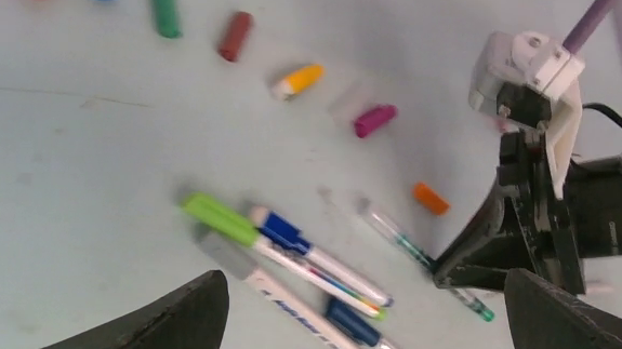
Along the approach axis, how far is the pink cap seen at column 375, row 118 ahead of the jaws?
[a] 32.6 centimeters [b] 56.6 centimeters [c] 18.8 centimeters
c
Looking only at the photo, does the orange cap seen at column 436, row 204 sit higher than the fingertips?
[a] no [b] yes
b
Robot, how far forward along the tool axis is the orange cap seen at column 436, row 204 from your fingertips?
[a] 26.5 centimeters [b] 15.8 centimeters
b
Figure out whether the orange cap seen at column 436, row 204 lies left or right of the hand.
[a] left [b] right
b
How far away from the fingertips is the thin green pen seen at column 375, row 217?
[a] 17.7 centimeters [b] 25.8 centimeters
a
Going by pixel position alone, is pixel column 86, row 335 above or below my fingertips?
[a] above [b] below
b
